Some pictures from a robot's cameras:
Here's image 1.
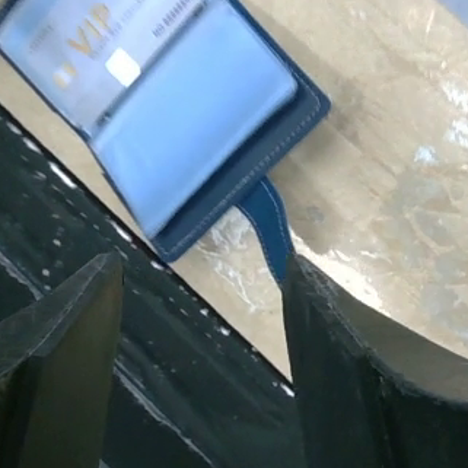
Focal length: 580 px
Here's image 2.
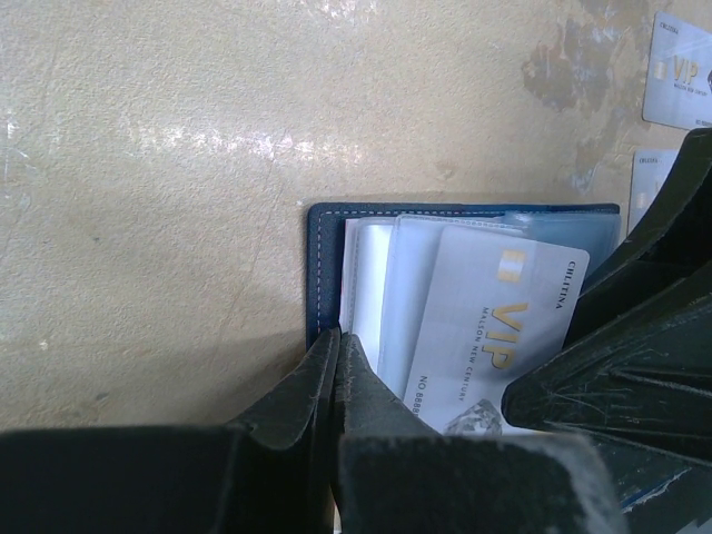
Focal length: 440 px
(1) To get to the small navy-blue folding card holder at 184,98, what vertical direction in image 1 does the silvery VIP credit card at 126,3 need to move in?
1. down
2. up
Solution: 1
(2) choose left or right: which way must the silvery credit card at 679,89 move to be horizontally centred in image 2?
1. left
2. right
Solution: 1
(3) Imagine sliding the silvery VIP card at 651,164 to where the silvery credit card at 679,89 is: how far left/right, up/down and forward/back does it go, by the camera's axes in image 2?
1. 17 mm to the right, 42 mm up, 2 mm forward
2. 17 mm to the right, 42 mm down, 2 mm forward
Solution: 1
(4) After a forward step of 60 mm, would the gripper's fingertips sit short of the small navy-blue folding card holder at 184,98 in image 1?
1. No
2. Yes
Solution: 2
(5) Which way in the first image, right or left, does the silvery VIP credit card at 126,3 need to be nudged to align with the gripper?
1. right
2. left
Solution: 1
